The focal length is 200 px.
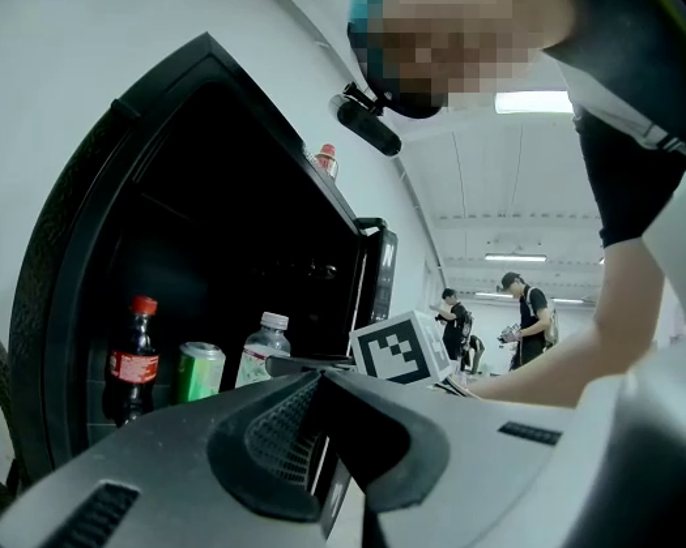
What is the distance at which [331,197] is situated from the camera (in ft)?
0.848

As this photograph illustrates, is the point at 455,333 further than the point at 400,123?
Yes

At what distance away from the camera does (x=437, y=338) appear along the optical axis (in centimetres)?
18.3

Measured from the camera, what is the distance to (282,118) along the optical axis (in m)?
0.164

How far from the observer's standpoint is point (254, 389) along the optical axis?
3.14 inches

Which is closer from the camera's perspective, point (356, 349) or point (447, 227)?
point (356, 349)

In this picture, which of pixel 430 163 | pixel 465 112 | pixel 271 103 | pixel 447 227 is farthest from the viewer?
pixel 447 227

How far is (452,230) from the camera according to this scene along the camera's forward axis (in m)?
3.250

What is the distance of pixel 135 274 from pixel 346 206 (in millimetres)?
399

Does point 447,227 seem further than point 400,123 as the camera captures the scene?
Yes

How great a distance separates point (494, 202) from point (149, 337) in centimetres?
365.7

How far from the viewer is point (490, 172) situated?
208.3cm

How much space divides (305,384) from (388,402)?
0.042 meters

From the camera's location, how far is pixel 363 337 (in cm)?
17.1

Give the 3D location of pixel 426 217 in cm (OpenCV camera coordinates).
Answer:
(136.0, -90.9, 305.2)

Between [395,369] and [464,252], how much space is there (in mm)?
4965

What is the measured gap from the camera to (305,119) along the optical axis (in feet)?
3.205

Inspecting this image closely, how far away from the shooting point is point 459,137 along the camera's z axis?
1781mm

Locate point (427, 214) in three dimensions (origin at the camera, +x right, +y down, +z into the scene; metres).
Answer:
(1.369, -0.941, 3.015)

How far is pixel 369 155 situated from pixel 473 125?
105.3 cm

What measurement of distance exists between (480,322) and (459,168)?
502.2 cm

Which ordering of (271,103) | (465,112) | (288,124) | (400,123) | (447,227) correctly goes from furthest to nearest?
(447,227) > (400,123) > (465,112) > (288,124) > (271,103)

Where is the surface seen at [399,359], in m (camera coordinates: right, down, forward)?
(0.047, 0.070, 0.153)
